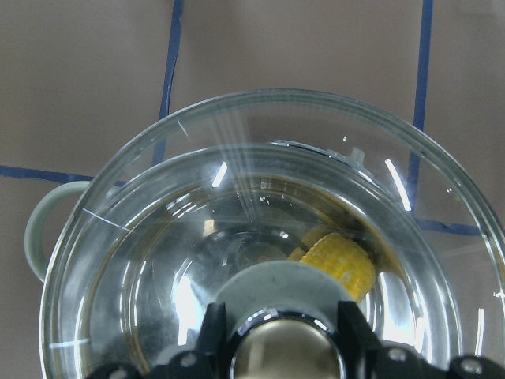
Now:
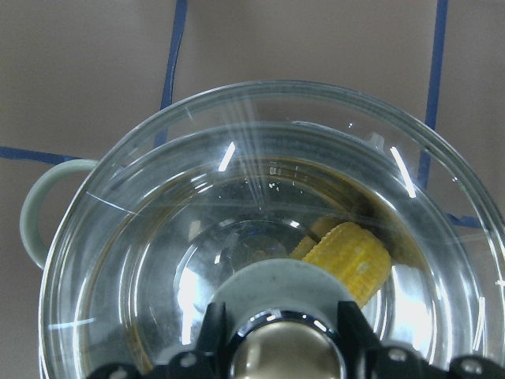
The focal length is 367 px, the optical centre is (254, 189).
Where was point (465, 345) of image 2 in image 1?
[446, 350]
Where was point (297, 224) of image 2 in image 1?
[288, 236]
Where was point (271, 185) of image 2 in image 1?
[261, 199]
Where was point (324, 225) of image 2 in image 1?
[312, 236]
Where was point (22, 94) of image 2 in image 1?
[27, 116]
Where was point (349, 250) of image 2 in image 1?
[337, 260]
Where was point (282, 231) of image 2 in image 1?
[274, 242]
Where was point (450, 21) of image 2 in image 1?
[435, 33]
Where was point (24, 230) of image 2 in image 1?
[27, 248]
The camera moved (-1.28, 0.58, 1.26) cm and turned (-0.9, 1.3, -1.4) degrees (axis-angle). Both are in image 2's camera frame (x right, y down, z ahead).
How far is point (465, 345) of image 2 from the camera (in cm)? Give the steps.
Same point in image 1: (446, 350)
Lens distortion: small
With the camera's turn undone = (446, 350) rotated by (0.9, -1.3, 1.4) degrees = (430, 346)
Shift in x = 430 − 465 = -35 px
Pixels from centre = 430 − 254 = 176 px
Depth = (focal length × move right − pixels from centre × move ahead) ÷ shift = (367 × (-1.28) − 176 × 1.26) ÷ (-35) = (-469.76 − 221.76) ÷ (-35) = -691.52 ÷ (-35) = 19.8 cm
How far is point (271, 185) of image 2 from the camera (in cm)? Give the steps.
Same point in image 1: (261, 199)
Lens distortion: small
With the camera's turn undone = (261, 199) rotated by (0.9, -1.3, 1.4) degrees = (252, 193)
Shift in x = 252 − 271 = -19 px
Pixels from centre = 252 − 254 = -2 px
Depth = (focal length × move right − pixels from centre × move ahead) ÷ shift = (367 × (-1.28) − (-2) × 1.26) ÷ (-19) = (-469.76 − (-2.52)) ÷ (-19) = -467.24 ÷ (-19) = 24.6 cm
